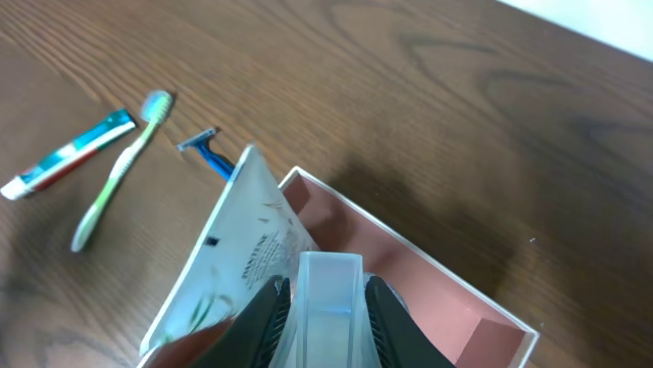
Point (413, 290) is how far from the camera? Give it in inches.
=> ~11.7 inches
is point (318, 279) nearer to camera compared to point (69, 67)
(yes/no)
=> yes
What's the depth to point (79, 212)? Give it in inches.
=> ~13.6 inches
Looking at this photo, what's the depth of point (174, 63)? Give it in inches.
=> ~15.4 inches
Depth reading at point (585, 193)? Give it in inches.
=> ~12.1 inches
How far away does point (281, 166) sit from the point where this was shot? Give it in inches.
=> ~13.5 inches
